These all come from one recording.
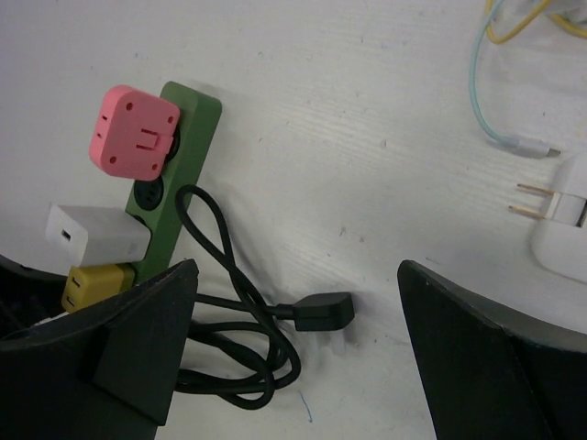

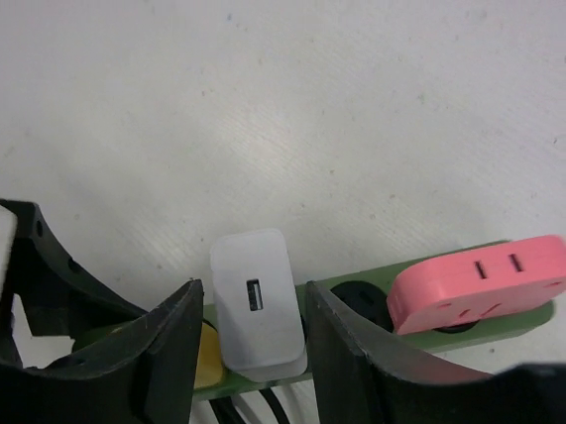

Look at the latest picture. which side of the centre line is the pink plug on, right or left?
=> right
